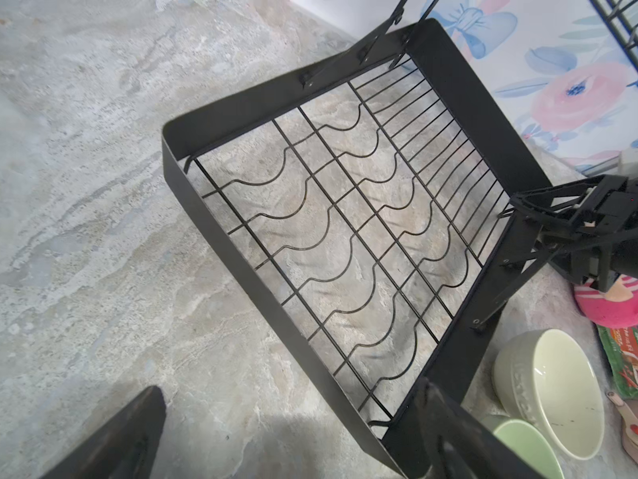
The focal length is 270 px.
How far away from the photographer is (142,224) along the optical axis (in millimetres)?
207

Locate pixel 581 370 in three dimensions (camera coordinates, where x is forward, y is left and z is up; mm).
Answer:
(352, -315, -148)

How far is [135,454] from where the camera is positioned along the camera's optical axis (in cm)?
7.2

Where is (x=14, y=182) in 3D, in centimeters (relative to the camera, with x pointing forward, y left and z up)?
(17.5, 22.2, 3.9)

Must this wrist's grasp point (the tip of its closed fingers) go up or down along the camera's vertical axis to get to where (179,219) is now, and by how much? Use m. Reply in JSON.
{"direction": "up", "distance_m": 0.068}

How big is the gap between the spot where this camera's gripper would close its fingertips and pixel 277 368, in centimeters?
14.5

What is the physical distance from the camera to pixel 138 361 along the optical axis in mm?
182

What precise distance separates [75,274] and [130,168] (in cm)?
9.0

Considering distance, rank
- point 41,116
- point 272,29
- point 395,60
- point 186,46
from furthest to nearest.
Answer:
point 395,60 → point 272,29 → point 186,46 → point 41,116

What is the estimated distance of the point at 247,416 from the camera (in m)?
0.206

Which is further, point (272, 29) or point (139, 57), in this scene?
point (272, 29)

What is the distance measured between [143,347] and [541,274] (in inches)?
21.14

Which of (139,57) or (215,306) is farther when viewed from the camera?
(139,57)

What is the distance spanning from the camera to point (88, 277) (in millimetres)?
181

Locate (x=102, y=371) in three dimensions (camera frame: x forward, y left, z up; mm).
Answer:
(171, 151, -86)

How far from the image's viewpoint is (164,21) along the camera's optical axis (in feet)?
0.881

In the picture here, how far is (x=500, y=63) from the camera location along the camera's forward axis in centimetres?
47.3

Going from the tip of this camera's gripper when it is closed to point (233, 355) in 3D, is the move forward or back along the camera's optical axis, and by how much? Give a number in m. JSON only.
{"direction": "forward", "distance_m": 0.119}

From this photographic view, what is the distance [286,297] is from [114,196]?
165 mm

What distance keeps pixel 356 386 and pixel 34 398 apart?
242 mm

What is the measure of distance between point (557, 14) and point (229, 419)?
0.621 meters

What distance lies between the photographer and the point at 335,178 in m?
0.304

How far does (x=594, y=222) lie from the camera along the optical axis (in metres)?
0.290

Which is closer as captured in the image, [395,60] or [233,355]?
[233,355]

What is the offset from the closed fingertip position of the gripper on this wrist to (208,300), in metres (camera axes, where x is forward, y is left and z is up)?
(0.121, 0.084, 0.004)

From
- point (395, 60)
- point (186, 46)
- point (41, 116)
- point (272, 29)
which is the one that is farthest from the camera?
point (395, 60)

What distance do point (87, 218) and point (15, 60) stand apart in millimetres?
137
